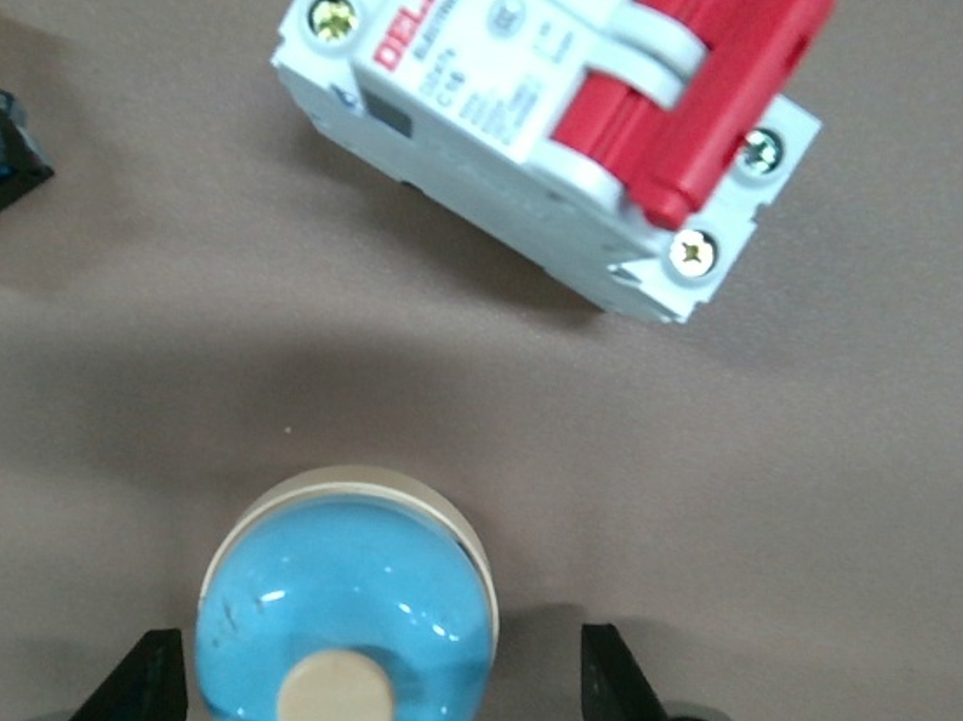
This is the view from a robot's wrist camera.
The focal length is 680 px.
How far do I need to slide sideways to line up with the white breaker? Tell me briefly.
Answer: Best guess: 0.013 m right.
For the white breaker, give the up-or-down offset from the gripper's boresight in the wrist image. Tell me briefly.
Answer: Approximately 0.101 m up.
